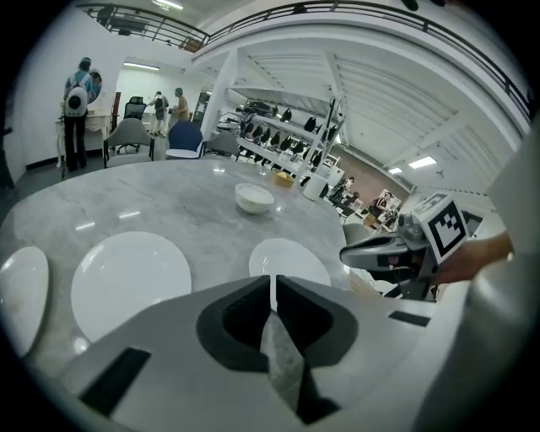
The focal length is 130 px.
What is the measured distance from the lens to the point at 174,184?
0.282 metres

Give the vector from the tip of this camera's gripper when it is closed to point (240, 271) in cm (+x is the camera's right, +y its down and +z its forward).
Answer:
(-5.7, 3.4, 6.9)

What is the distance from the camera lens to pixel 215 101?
5.496 ft

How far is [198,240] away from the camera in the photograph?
18.9cm

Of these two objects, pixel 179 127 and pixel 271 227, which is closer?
pixel 271 227

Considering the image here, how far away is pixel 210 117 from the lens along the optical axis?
1.818 meters

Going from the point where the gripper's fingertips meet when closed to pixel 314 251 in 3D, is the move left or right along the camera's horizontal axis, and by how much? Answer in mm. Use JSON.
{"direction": "right", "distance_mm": 92}

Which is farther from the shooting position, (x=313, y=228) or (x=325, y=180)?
(x=325, y=180)

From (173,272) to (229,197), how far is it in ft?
0.811

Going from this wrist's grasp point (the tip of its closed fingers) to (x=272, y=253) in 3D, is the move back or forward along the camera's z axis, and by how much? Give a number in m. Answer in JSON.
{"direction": "forward", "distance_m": 0.124}

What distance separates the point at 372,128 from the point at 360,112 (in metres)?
0.664

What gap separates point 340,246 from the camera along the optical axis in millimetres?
364

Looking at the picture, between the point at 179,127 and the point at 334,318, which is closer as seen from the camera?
the point at 334,318

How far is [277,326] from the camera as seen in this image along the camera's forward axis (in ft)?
0.421

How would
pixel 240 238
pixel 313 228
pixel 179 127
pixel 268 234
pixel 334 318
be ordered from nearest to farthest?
pixel 334 318, pixel 240 238, pixel 268 234, pixel 313 228, pixel 179 127

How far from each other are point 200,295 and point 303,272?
19.5 cm

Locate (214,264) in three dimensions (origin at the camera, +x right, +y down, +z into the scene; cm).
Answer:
(-8.6, 7.5, 17.0)

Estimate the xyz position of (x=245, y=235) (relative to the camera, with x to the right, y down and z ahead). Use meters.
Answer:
(-0.054, 0.044, 0.247)

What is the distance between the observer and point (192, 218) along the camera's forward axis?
0.221m

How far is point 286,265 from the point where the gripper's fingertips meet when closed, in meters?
0.121

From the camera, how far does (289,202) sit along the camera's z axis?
0.498 m

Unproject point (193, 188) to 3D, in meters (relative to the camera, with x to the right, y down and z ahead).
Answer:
(-0.212, -0.067, 0.304)

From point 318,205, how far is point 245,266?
536mm

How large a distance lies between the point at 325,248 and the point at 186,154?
1.736 m

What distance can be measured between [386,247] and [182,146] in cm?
203.3

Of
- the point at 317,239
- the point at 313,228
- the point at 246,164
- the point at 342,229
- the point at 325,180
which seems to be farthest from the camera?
the point at 246,164

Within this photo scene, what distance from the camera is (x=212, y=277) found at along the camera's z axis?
0.153 metres
